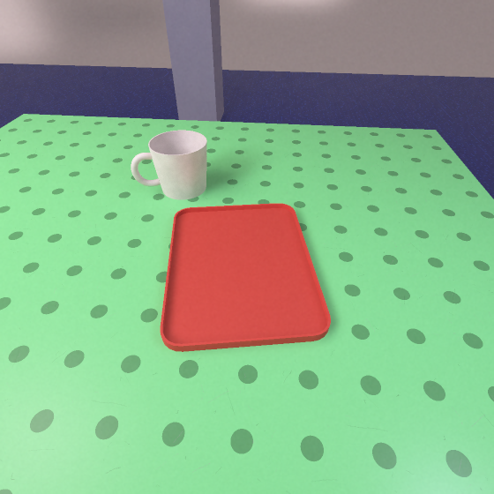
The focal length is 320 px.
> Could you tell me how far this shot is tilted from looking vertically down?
48°
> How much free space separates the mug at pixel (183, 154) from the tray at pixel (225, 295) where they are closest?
4 cm
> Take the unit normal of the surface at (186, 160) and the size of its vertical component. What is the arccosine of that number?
86°
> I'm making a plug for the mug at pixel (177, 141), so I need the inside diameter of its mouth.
8 cm
